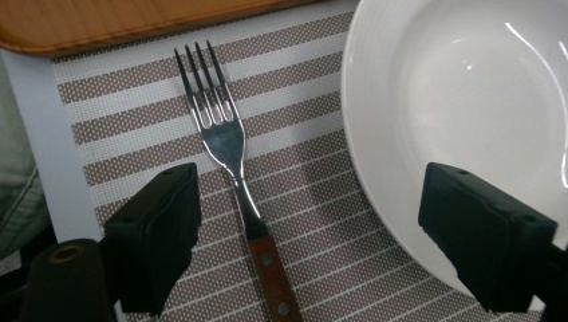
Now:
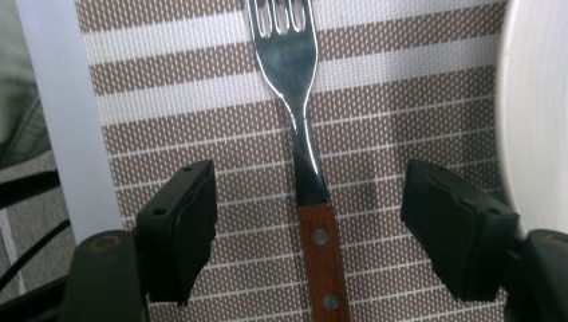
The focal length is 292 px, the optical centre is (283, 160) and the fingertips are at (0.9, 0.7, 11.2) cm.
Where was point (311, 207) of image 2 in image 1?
[257, 240]
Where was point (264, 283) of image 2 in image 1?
[233, 308]
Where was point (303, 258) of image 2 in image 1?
[259, 280]
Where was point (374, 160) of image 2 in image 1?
[297, 198]
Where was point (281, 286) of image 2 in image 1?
[247, 307]
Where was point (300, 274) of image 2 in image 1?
[260, 294]
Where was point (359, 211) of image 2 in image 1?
[288, 239]
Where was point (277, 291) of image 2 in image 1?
[245, 312]
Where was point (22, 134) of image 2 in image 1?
[2, 234]
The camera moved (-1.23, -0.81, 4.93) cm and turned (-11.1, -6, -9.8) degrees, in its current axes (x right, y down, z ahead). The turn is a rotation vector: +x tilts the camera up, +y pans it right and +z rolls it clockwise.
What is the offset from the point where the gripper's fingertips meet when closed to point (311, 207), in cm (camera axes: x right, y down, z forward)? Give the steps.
Same point in image 1: (257, 240)
Lens distortion: small
Without the rotation = (257, 240) rotated by (11.1, 6, 9.8) degrees = (280, 179)
Shift in x = 280 - 311 = -31 px
Pixels from centre = 280 - 283 = -3 px
Depth = (focal length * move right - pixels from centre * move ahead) / shift = (292 * (-1.23) - (-3) * 4.93) / (-31) = (-359.16 - (-14.79)) / (-31) = -344.37 / (-31) = 11.1 cm
Right of the camera = (x - centre x) * depth / focal length = (311 - 283) * 11.1 / 292 = 1.1 cm
Down from the camera = (y - centre y) * depth / focal length = (207 - 160) * 11.1 / 292 = 1.8 cm
From the fingertips = (right, down, depth) - fingertips = (1.1, 1.8, 11.1) - (0.9, 0.7, 11.2) = (0.2, 1.1, -0.1) cm
Is that point where the fingertips would close? maybe
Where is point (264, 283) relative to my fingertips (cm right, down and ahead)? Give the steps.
Same point in image 1: (233, 308)
Lens distortion: small
Without the rotation = (233, 308) rotated by (11.1, 6, 9.8) degrees = (249, 234)
Shift in y = 234 - 283 = -49 px
Pixels from centre = 234 - 160 = 74 px
Depth = (focal length * move down - pixels from centre * move ahead) / shift = (292 * (-0.81) - 74 * 4.93) / (-49) = (-236.52 - 364.82) / (-49) = -601.34 / (-49) = 12.3 cm
Right of the camera = (x - centre x) * depth / focal length = (264 - 283) * 12.3 / 292 = -0.8 cm
Down from the camera = (y - centre y) * depth / focal length = (283 - 160) * 12.3 / 292 = 5.2 cm
From the fingertips = (right, down, depth) - fingertips = (-0.8, 5.2, 12.3) - (0.9, 0.7, 11.2) = (-1.7, 4.5, 1.1) cm
Is that point where the fingertips would close? no
